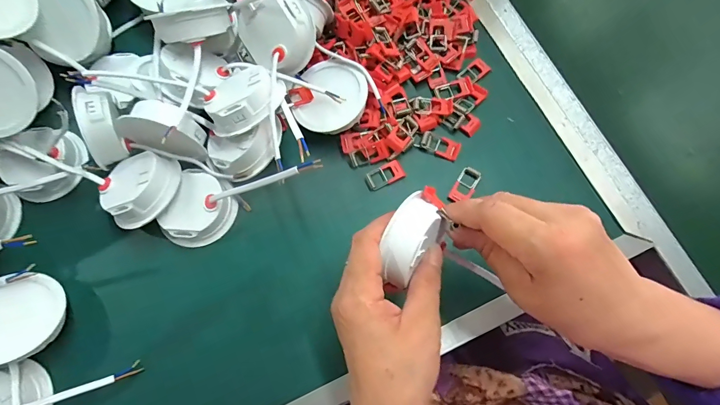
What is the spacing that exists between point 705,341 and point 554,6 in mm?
631

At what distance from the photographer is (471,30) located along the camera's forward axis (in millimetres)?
376

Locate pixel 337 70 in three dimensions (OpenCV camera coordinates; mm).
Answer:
(-21, -122, 344)

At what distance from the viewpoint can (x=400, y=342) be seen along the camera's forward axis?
0.216 meters

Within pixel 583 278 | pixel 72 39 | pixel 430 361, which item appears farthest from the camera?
pixel 72 39

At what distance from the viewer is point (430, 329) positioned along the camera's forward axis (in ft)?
0.742

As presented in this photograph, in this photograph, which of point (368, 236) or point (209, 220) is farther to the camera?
point (209, 220)

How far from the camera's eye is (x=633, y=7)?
0.553 m

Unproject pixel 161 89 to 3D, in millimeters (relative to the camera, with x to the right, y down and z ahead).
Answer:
(-169, -96, 317)

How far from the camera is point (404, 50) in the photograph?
0.371 m

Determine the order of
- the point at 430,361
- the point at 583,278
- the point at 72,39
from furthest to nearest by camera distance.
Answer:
the point at 72,39, the point at 430,361, the point at 583,278

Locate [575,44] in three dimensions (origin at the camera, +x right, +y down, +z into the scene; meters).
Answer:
(0.382, -0.278, 0.657)

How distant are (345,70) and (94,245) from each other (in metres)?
0.282

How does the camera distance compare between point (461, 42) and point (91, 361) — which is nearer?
point (91, 361)

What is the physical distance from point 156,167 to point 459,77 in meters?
0.291

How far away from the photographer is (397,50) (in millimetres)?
362

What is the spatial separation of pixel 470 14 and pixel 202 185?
1.024 ft

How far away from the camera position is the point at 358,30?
356 mm

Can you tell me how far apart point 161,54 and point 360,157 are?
192 millimetres

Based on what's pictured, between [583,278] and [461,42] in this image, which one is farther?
[461,42]

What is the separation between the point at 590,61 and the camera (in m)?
0.650

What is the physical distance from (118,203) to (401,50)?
0.292 m

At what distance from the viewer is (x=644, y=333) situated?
0.661ft
